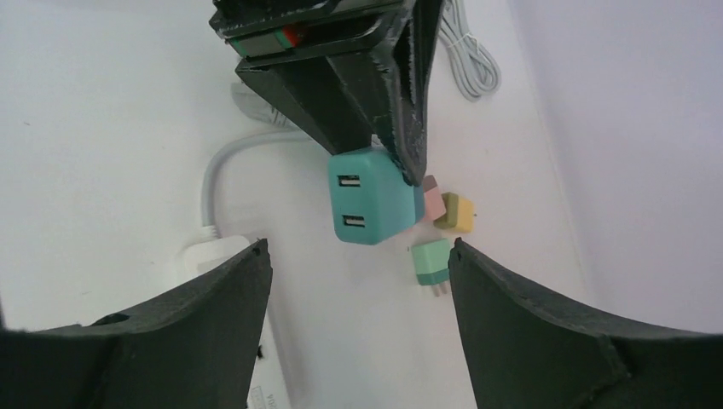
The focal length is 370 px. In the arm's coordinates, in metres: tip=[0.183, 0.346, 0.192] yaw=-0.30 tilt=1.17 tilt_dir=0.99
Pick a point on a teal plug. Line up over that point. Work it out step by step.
Teal plug: at (375, 200)
Going straight down, the gripper lands at: (341, 248)
Gap right in the picture ≈ 0.005 m
Gap up in the picture ≈ 0.018 m
Picture right, in the arm's axes = (cos(yaw), sin(yaw)) = (cos(-0.30), sin(-0.30)) = (0.955, -0.296)
Picture up, in the arm's axes = (-sin(yaw), cos(yaw)) = (0.296, 0.955)
Move = gap right × picture right + gap up × picture up = 0.005 × (0.955, -0.296) + 0.018 × (0.296, 0.955) = (0.010, 0.016) m
Target = tip + move = (0.183, 0.346) + (0.010, 0.016) = (0.193, 0.362) m
Distance to move = √(0.010² + 0.016²) = 0.019 m
Lined up already (within 0.02 m)? 0.019 < 0.02, so yes
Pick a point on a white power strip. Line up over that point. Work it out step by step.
White power strip: at (204, 256)
Going straight down, the gripper lands at: (341, 248)
Gap right in the picture ≈ -0.030 m
Gap up in the picture ≈ 0.002 m
Picture right, in the arm's axes = (cos(yaw), sin(yaw)) = (cos(-0.30), sin(-0.30)) = (0.955, -0.296)
Picture up, in the arm's axes = (-sin(yaw), cos(yaw)) = (0.296, 0.955)
Move = gap right × picture right + gap up × picture up = -0.030 × (0.955, -0.296) + 0.002 × (0.296, 0.955) = (-0.028, 0.011) m
Target = tip + move = (0.183, 0.346) + (-0.028, 0.011) = (0.155, 0.357) m
Distance to move = √((-0.028)² + 0.011²) = 0.030 m
Lined up already (within 0.02 m)? 0.030 ≥ 0.02, so no
